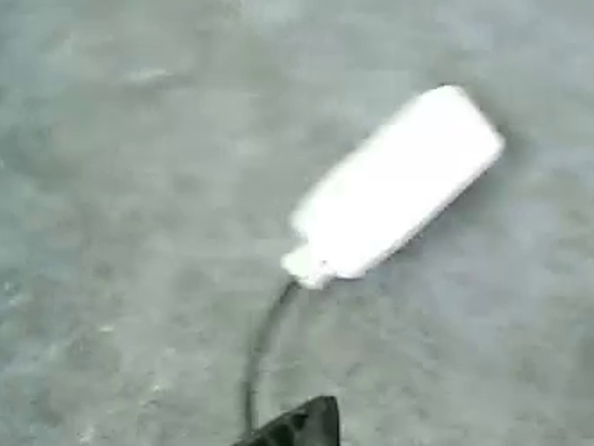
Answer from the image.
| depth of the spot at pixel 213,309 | 21.5 centimeters. |
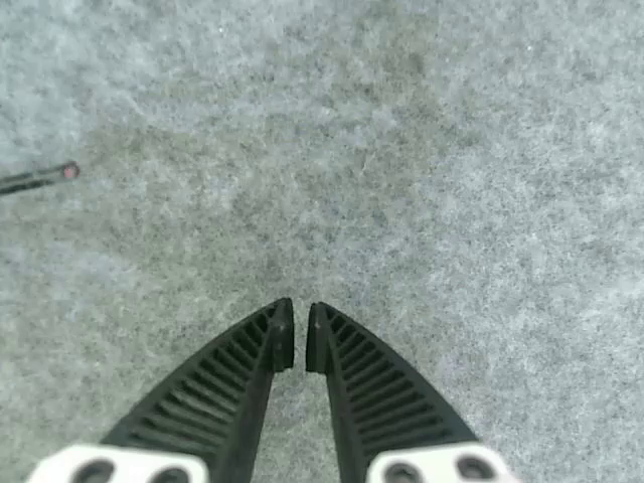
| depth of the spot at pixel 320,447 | 13.5 centimeters. |
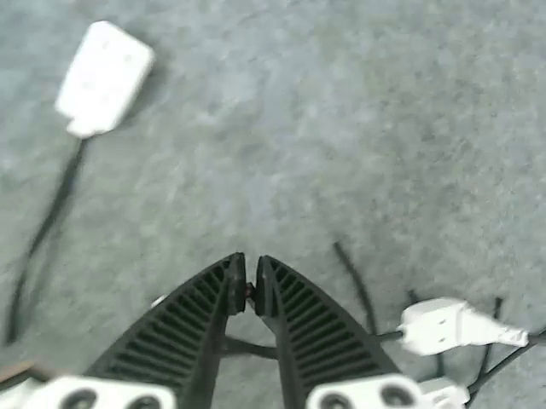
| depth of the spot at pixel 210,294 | 10.9 centimeters. |
